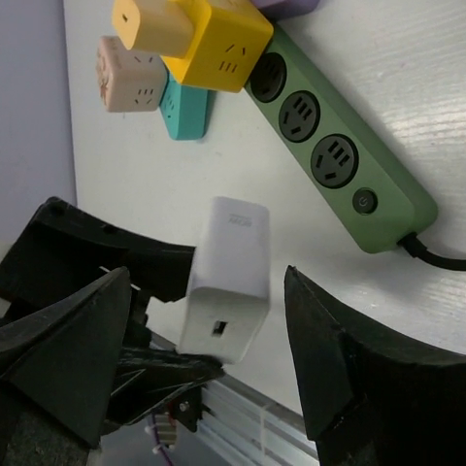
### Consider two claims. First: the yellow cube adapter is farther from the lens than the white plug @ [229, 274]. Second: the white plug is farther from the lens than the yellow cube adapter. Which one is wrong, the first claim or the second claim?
the second claim

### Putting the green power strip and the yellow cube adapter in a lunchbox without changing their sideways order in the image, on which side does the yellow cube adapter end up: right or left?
left

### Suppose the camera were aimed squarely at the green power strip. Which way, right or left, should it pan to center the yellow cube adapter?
left

